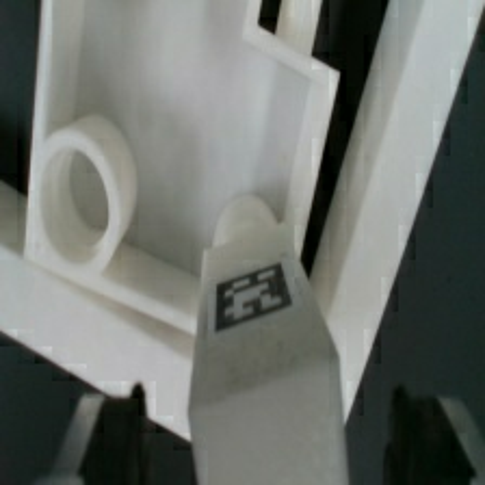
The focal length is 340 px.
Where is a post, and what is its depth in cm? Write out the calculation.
Pixel: (260, 325)
Edge pixels: (196, 349), (330, 339)
Size in pixels = √((330 − 196)² + (349 − 339)²) = 134 px
Real size ≈ 3.1 cm
Distance = focal length × real size ÷ size in pixels = 340 × 3.1 ÷ 134 = 7.9 cm
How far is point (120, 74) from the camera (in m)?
0.14
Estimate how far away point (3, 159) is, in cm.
15.0
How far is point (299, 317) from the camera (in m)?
0.08
